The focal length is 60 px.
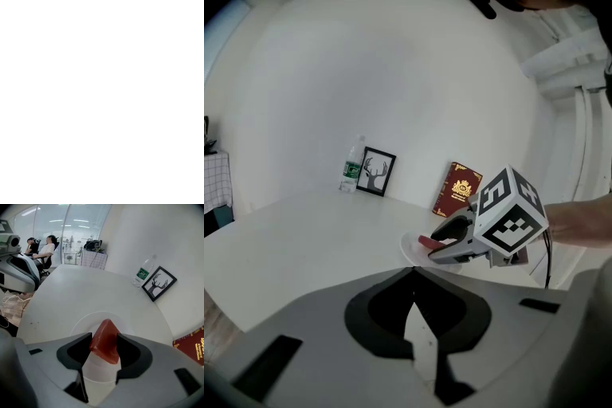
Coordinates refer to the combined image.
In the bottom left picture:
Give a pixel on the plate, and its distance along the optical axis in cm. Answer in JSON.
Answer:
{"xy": [80, 326], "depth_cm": 11.9}

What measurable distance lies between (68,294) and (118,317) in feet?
0.538

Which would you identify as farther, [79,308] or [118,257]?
[118,257]

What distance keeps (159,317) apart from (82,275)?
448mm

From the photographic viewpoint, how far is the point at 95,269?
1.092 feet

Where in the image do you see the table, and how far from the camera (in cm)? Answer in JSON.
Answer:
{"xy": [76, 290], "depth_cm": 19.4}

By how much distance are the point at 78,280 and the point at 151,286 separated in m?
0.439

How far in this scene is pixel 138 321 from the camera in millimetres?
183

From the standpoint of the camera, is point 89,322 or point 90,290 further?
point 90,290

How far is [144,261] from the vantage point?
362 mm

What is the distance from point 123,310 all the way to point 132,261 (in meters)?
0.610

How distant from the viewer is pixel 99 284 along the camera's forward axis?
248mm

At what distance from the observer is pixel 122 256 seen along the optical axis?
64.5 cm

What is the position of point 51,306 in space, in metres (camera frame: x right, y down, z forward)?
(-0.135, 0.002, 0.135)

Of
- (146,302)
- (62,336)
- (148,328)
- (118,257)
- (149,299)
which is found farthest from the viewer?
(118,257)

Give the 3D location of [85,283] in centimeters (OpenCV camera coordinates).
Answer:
(-6.7, -9.0, 22.7)

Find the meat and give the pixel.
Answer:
[106,343]

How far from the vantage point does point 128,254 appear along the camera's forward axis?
0.537m

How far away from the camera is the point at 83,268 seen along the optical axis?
305 millimetres

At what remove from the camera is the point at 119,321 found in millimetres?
155

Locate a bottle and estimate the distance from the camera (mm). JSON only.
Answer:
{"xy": [144, 270], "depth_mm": 268}
